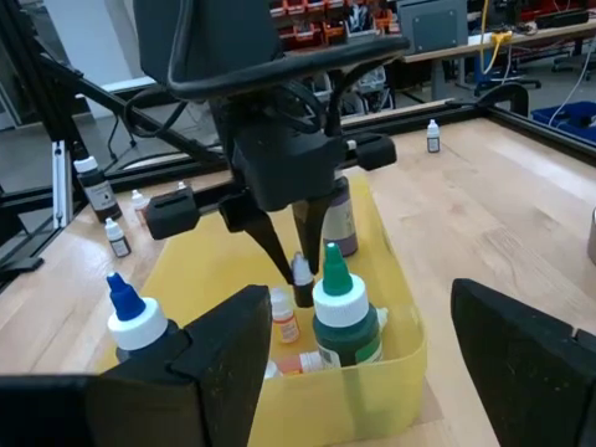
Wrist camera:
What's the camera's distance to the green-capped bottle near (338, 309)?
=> about 19.2 centimeters
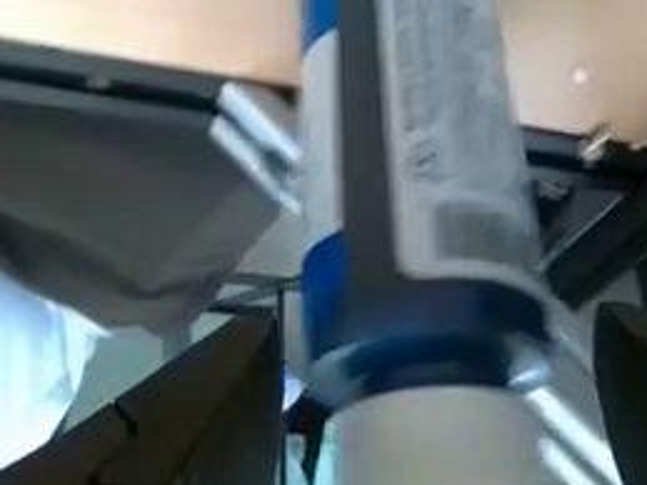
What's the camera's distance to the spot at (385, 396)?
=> about 9.9 centimeters
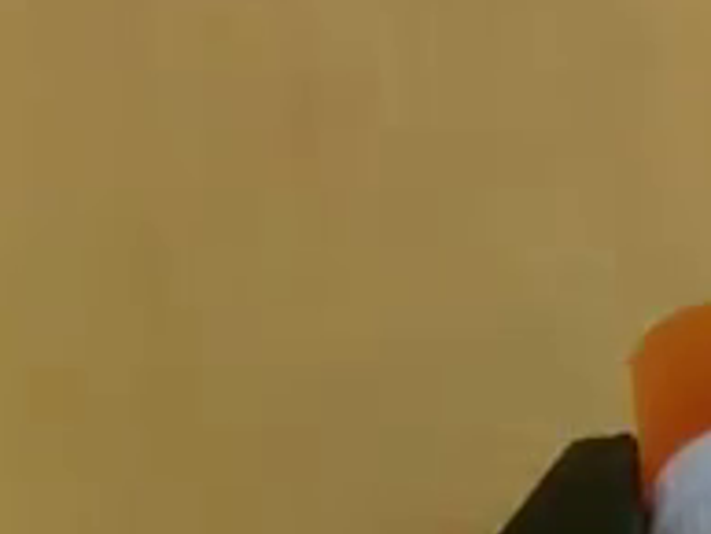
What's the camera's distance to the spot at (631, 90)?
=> about 16.6 centimeters
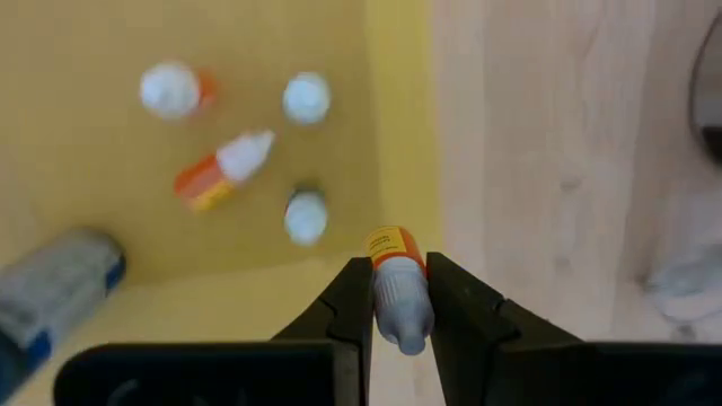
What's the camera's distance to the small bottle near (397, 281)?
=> about 9.1 centimeters
